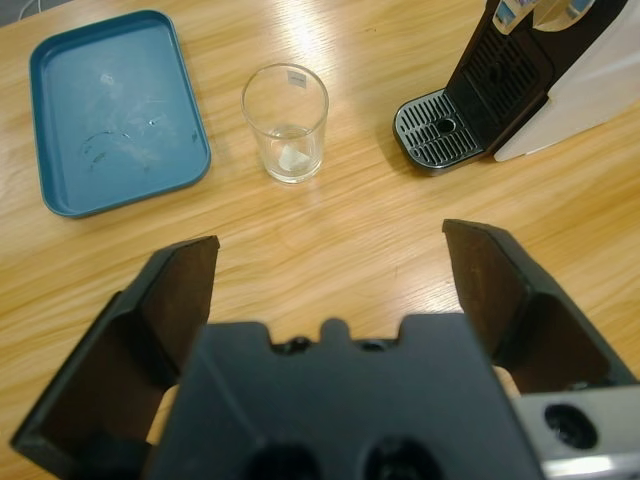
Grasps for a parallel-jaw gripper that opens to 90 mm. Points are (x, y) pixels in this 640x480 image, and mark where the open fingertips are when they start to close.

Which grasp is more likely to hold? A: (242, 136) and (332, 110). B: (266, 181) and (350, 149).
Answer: A

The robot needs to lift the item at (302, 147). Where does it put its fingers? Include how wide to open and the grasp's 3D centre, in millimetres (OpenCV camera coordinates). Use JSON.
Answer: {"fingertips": [[237, 126], [336, 118]], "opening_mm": 90, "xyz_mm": [-36, -124, 270]}

